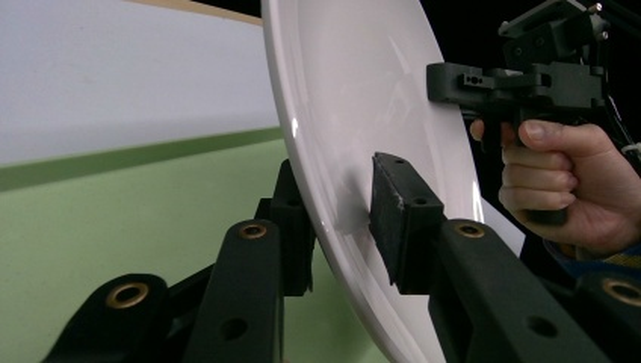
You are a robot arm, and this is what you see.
How far off is the plate at [356, 97] from whoever took this picture, in inches? Digits only. 6
camera to pixel [365, 117] distance pls
Report lengths in inches. Digits only. 6
dist the plate at [356, 97] to pixel [307, 82], in inches? Digits only. 2
